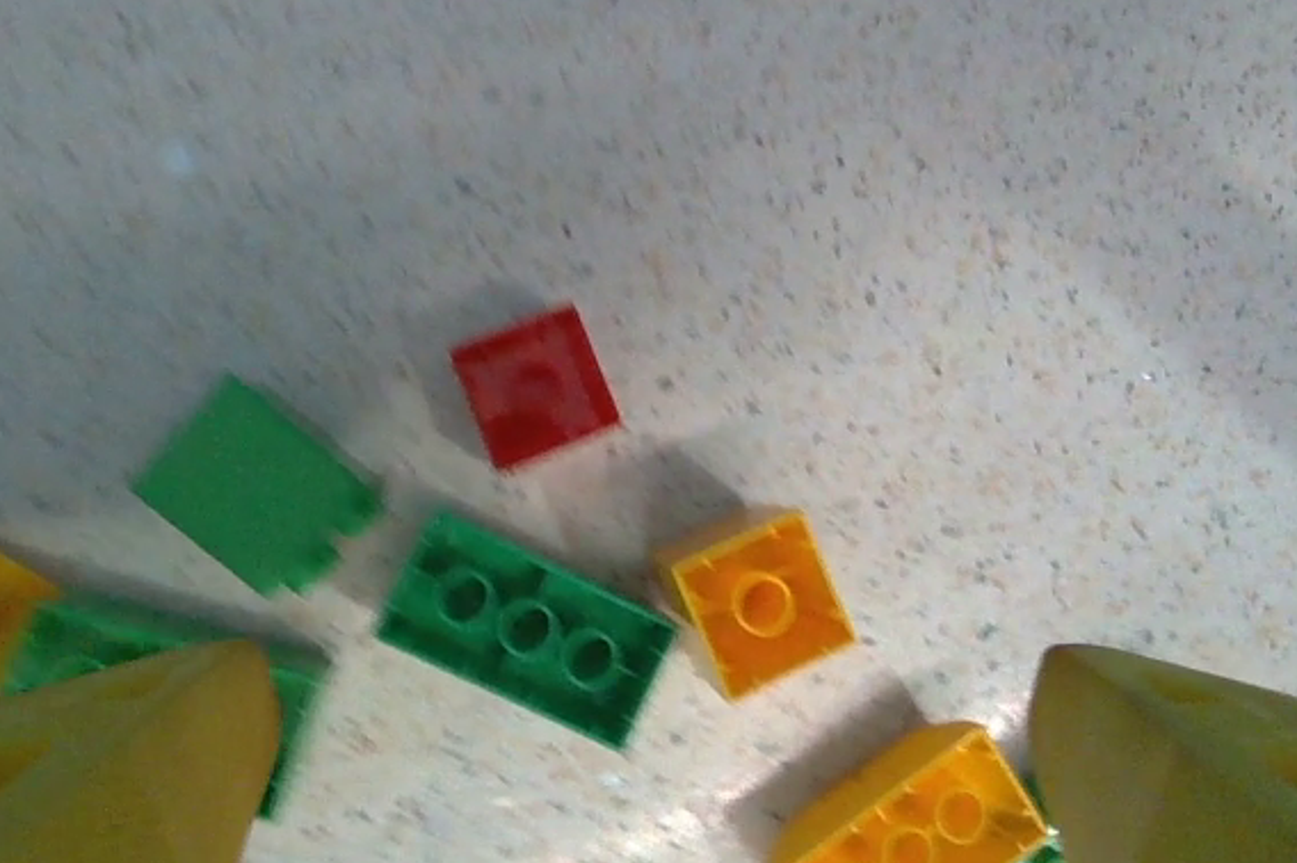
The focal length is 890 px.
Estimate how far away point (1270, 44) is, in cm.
27.4
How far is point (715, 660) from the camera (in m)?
0.188
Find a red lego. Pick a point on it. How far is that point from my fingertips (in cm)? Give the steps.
Where the fingertips would meet: at (646, 692), depth ≈ 9.3 cm
Red lego: at (530, 377), depth ≈ 20.9 cm
Ahead = object depth - fingertip depth = 20.9 - 9.3 = 11.6 cm
Right of the fingertips ≈ -2.6 cm
Down from the fingertips ≈ -3.2 cm
Straight-line distance = √(ahead² + right² + down²) = √(11.6² + (-2.6)² + (-3.2)²) = 12.3 cm
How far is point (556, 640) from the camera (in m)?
0.209
